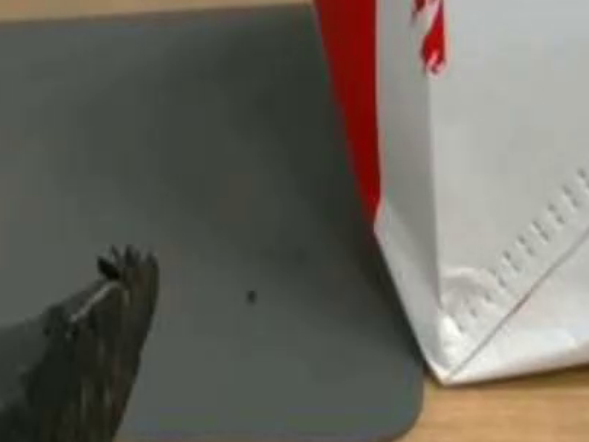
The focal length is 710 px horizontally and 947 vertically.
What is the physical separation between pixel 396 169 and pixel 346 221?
77mm

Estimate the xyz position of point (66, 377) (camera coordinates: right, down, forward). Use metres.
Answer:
(-0.031, 0.016, 0.101)

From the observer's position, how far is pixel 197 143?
1.227 ft

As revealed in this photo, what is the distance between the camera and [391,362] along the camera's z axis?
22.1 centimetres

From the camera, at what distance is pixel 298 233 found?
11.43 inches

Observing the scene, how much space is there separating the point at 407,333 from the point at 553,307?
0.163 feet

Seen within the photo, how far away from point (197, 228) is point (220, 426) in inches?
4.08

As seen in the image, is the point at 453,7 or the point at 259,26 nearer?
the point at 453,7

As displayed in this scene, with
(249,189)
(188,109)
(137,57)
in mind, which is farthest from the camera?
(137,57)

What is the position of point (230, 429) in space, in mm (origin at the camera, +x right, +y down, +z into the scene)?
(-18, 46, 209)

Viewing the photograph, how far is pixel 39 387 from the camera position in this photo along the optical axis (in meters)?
0.095

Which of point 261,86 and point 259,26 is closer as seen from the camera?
point 261,86

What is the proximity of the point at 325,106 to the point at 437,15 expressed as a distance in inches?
8.44

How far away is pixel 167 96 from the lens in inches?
17.08

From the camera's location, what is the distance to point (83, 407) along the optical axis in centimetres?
10.5

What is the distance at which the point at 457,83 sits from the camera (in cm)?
18.8

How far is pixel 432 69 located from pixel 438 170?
0.022 m

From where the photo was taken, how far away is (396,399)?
0.687 feet

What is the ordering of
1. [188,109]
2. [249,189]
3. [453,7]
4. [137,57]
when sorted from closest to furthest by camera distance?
[453,7] → [249,189] → [188,109] → [137,57]

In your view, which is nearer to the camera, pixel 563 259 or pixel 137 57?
pixel 563 259

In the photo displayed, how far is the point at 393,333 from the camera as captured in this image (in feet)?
0.762

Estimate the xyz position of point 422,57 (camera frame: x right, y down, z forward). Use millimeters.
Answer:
(35, -33, 188)

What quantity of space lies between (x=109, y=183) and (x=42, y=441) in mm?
262
